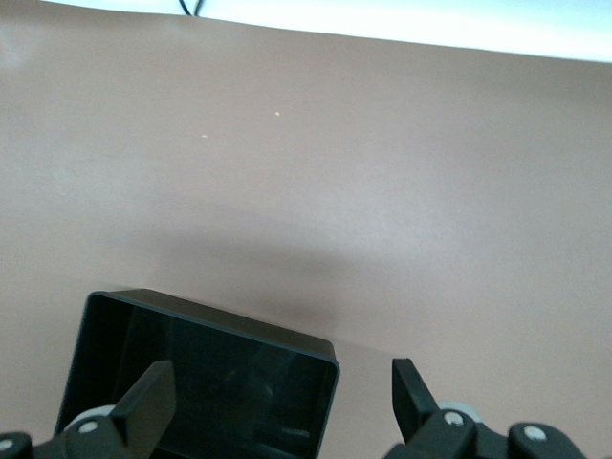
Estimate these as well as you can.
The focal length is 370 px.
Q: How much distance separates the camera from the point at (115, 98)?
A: Close to 22.4in.
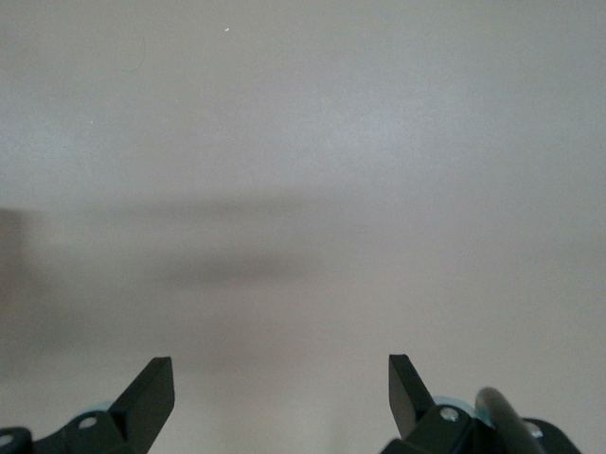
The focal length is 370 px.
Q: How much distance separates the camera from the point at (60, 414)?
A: Close to 25.0in.
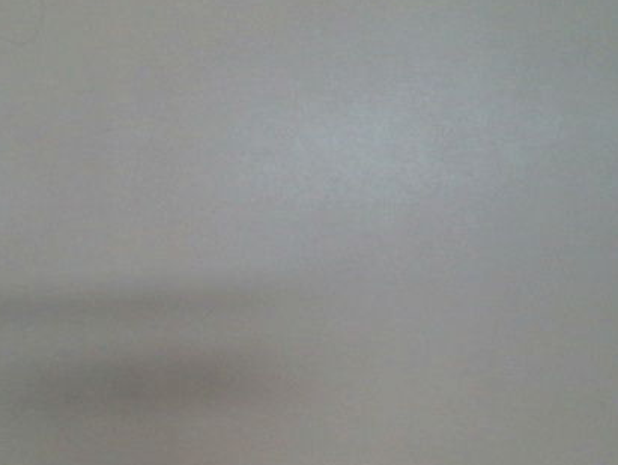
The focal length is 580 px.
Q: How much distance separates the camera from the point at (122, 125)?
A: Close to 23.8in.
